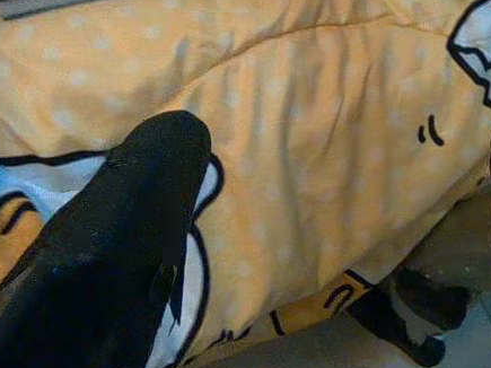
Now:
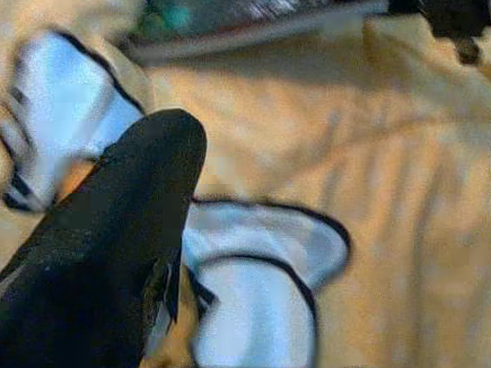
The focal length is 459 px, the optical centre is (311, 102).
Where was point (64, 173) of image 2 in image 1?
out of view
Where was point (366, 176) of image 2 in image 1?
[223, 99]
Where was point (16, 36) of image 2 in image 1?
out of view
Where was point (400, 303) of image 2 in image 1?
[276, 208]
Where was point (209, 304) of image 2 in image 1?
hidden
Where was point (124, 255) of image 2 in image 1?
on the gripper
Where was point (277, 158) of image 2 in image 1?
[126, 99]
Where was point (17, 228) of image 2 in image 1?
out of view
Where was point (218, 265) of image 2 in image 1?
hidden
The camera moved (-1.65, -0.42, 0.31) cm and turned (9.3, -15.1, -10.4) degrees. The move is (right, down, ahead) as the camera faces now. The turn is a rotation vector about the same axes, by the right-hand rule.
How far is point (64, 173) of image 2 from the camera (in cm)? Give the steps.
In image 1: out of view, so can't triangulate
Depth by eye ≈ 26.4 cm
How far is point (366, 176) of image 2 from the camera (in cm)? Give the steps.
In image 1: (223, 99)
Lens distortion: small
Without the rotation = (223, 99) rotated by (-9.3, 15.1, 10.4) degrees = (340, 169)
Disparity in x = 340 − 366 = -26 px
Pixels from centre = 340 − 311 = 29 px
Depth = (focal length × move right − pixels from centre × move ahead) / disparity = (459 × (-1.65) − 29 × 0.31) / (-26) = (-757.35 − 8.99) / (-26) = -766.34 / (-26) = 29.5 cm
